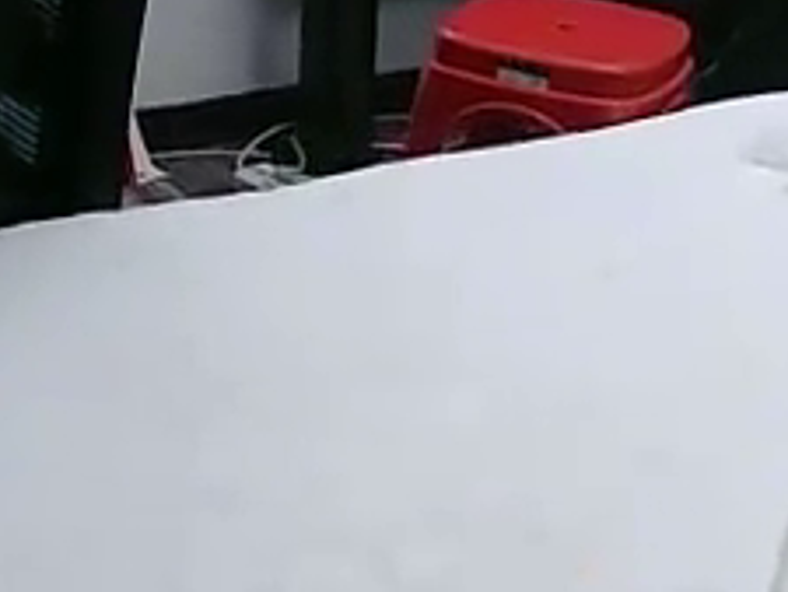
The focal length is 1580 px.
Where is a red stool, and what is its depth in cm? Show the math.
Position in the image: (530, 64)
Endpoints: (421, 78), (688, 38)
Span in pixels = √((688 − 421)² + (78 − 38)²) = 270 px
Actual span ≈ 28.3 cm
Depth = focal length × actual span / span in pixels = 1580 × 28.3 / 270 = 165.6 cm
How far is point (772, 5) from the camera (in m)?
2.14
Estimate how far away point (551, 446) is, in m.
0.40
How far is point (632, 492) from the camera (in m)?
0.39
